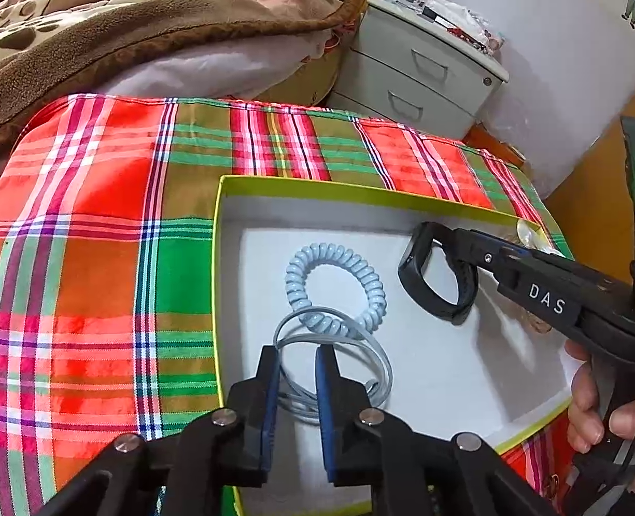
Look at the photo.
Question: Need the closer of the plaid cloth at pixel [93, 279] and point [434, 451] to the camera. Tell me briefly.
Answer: That's point [434, 451].

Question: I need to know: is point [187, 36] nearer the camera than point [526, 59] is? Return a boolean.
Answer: True

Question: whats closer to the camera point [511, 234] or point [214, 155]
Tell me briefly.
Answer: That's point [214, 155].

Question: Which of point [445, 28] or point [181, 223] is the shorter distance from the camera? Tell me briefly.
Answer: That would be point [181, 223].

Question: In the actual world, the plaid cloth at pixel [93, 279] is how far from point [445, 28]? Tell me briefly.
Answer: It comes to 94.1 cm.

